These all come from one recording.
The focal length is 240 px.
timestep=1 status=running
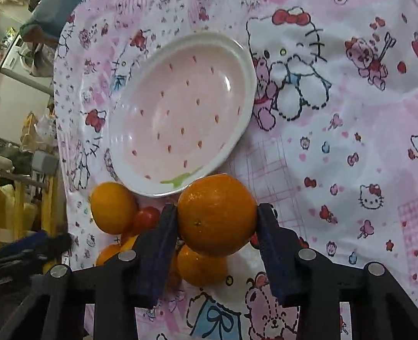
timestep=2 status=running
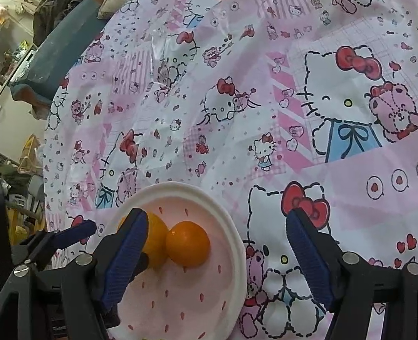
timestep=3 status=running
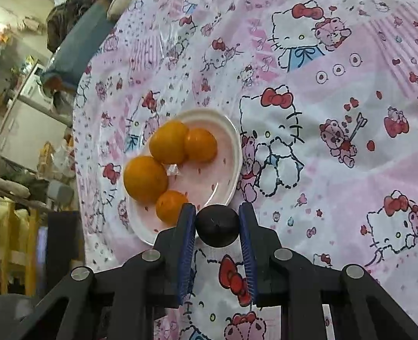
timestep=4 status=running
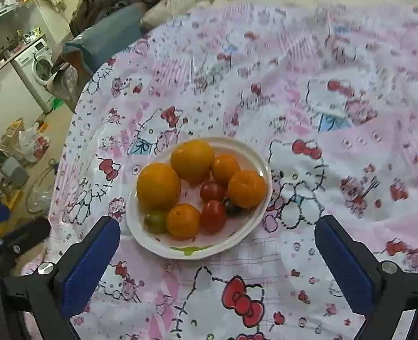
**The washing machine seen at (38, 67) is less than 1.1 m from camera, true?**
No.

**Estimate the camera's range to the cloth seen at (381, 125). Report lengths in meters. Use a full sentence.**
The camera sees the cloth seen at (381, 125) at a depth of 0.268 m.

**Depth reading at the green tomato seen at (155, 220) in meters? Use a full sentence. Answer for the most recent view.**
The green tomato seen at (155, 220) is at a depth of 0.292 m.

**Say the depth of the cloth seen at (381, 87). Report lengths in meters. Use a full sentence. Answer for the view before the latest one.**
In camera coordinates, the cloth seen at (381, 87) has a depth of 0.180 m.

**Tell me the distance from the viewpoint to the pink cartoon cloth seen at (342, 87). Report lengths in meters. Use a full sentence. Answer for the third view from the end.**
The depth at the pink cartoon cloth seen at (342, 87) is 0.195 m.

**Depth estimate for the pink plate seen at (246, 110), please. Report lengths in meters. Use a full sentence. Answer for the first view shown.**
The z-distance from the camera to the pink plate seen at (246, 110) is 0.198 m.

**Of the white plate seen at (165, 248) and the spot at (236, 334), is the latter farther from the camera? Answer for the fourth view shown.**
No.

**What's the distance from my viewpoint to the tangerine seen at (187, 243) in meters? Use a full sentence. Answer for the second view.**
The distance from the camera to the tangerine seen at (187, 243) is 0.209 m.

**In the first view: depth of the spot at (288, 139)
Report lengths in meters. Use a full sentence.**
Along the camera's viewing axis, the spot at (288, 139) is 0.180 m out.

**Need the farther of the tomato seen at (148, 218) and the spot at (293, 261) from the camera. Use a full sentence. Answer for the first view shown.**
Of the two, the tomato seen at (148, 218) and the spot at (293, 261), the farther is the tomato seen at (148, 218).

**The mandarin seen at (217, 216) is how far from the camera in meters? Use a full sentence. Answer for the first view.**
From the lens, the mandarin seen at (217, 216) is about 0.102 m away.

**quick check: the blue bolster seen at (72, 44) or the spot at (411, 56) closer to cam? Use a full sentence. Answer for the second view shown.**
Of the blue bolster seen at (72, 44) and the spot at (411, 56), the camera is closer to the spot at (411, 56).

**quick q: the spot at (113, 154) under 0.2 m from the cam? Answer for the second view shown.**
No.

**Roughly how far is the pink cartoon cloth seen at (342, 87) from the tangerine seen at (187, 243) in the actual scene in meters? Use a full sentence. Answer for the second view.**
distance from the pink cartoon cloth seen at (342, 87) to the tangerine seen at (187, 243) is roughly 0.210 m

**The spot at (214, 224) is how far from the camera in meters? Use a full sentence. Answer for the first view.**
In camera coordinates, the spot at (214, 224) has a depth of 0.102 m.

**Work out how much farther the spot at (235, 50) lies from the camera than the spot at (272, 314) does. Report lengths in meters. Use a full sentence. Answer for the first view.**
The depth of the spot at (235, 50) exceeds that of the spot at (272, 314) by 0.076 m.

